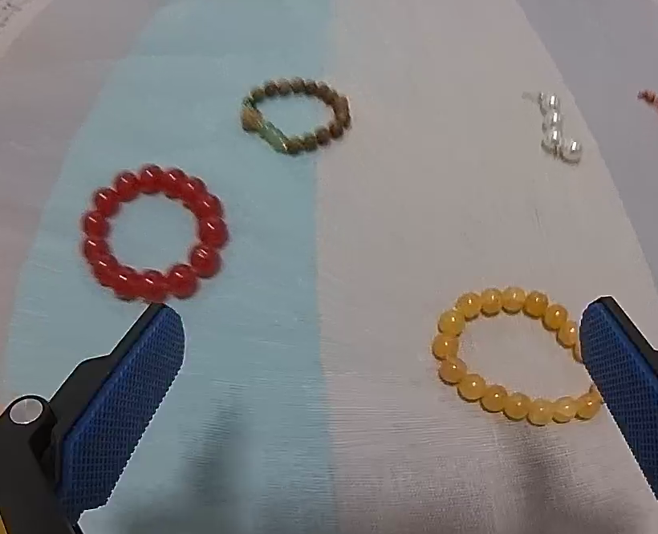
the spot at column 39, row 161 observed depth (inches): 10
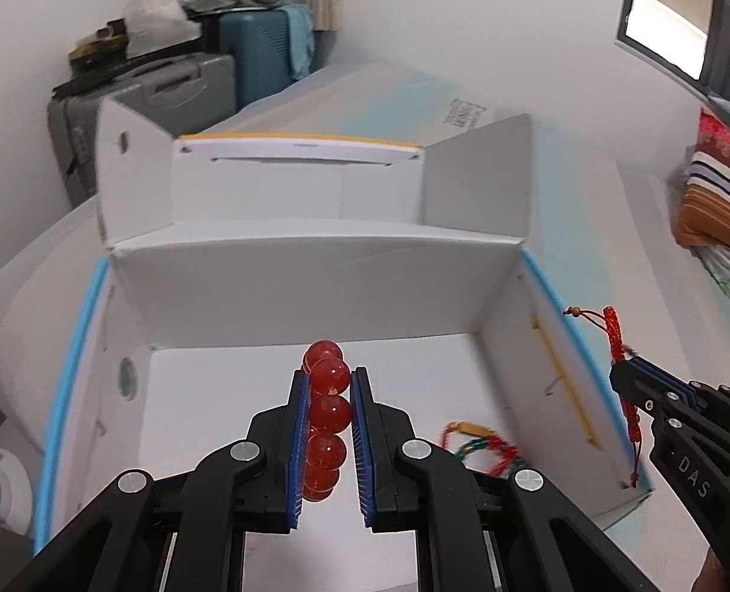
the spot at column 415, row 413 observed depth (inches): 12
